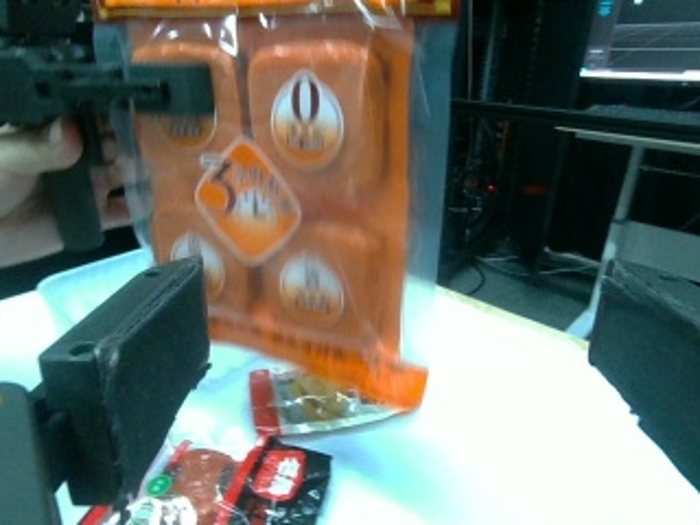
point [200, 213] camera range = 24.3 cm
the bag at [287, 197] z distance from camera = 22.2 cm
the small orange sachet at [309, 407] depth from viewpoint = 41.1 cm
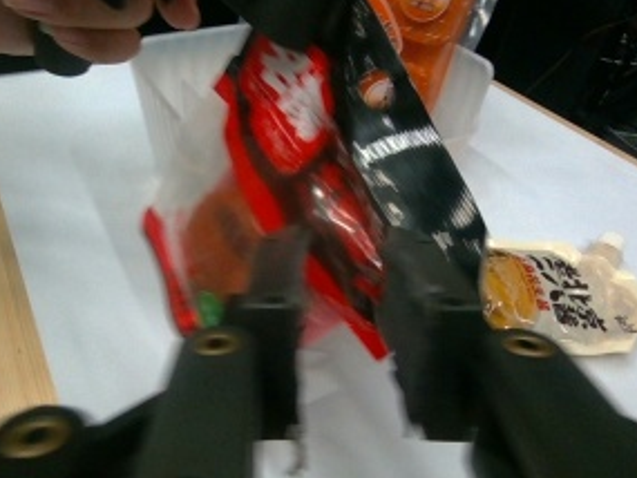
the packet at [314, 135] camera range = 14.5 cm
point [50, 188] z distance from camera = 34.2 cm
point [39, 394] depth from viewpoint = 23.2 cm
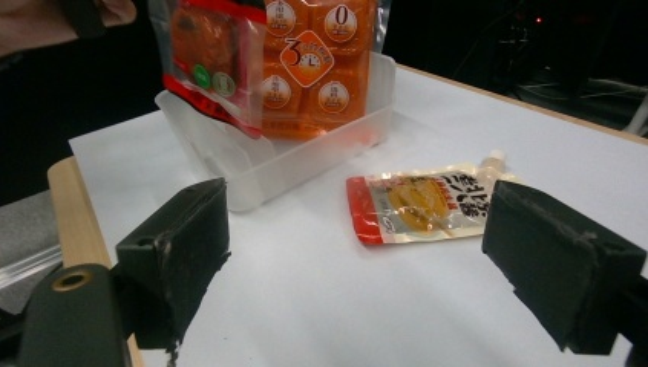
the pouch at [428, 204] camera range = 29.2 cm
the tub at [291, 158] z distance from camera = 31.6 cm
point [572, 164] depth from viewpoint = 34.6 cm
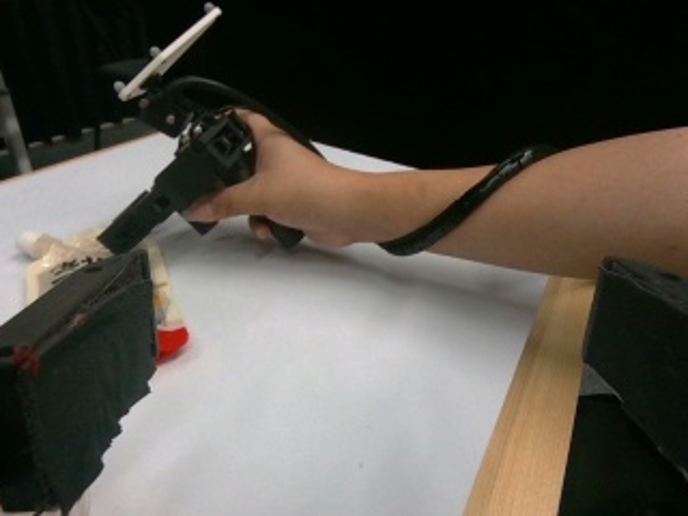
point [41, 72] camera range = 204.8 cm
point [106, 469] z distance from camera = 21.8 cm
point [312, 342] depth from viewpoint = 30.4 cm
